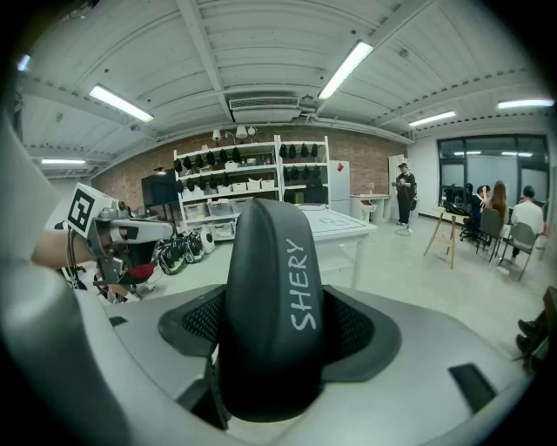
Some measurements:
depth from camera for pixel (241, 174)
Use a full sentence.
Pixel (241, 174) has a depth from the camera of 272 centimetres.
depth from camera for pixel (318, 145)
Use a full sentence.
Pixel (318, 145) has a depth from the camera of 230 centimetres.
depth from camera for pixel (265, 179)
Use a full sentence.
Pixel (265, 179) has a depth from the camera of 282 centimetres.
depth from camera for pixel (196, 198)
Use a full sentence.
Pixel (196, 198) has a depth from the camera of 225 centimetres.
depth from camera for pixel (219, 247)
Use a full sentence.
Pixel (219, 247) has a depth from the camera of 242 centimetres.
